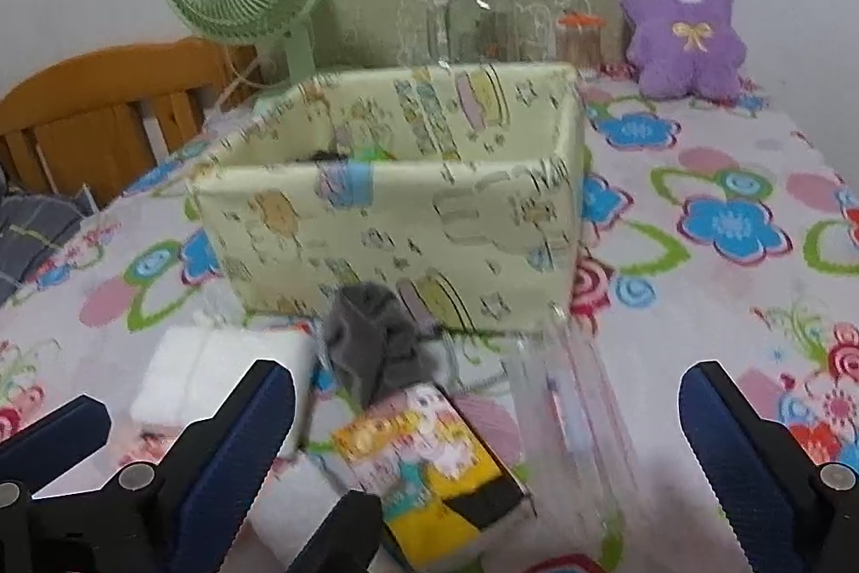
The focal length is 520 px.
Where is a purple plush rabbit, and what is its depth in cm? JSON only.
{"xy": [686, 46], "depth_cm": 51.0}
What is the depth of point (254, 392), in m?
0.095
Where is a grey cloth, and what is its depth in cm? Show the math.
Location: (370, 330)
Edge pixels: (344, 286), (393, 391)
Size in pixels = sqrt((393 - 344)^2 + (391 - 286)^2) = 116 px
True size ≈ 4.9 cm
Depth = focal length * true size / size in pixels = 520 * 4.9 / 116 = 22.0 cm
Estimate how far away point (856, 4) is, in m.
0.557
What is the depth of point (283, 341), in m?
0.239
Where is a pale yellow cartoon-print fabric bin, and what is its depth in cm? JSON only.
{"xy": [469, 222], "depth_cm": 22.6}
